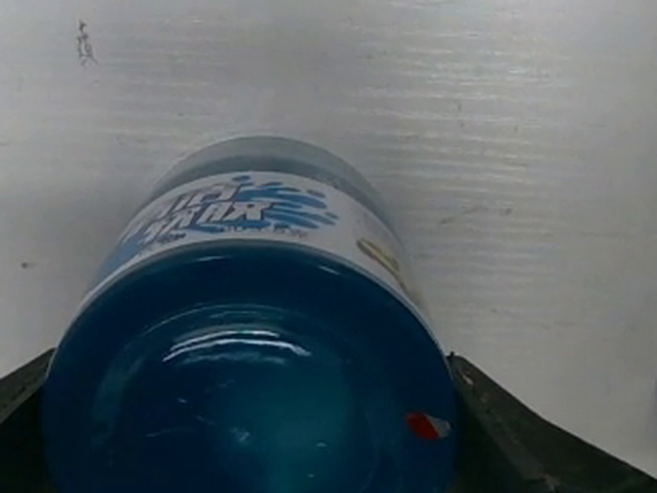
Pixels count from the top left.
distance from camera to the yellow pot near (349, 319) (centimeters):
Can't see any yellow pot.
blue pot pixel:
(243, 437)
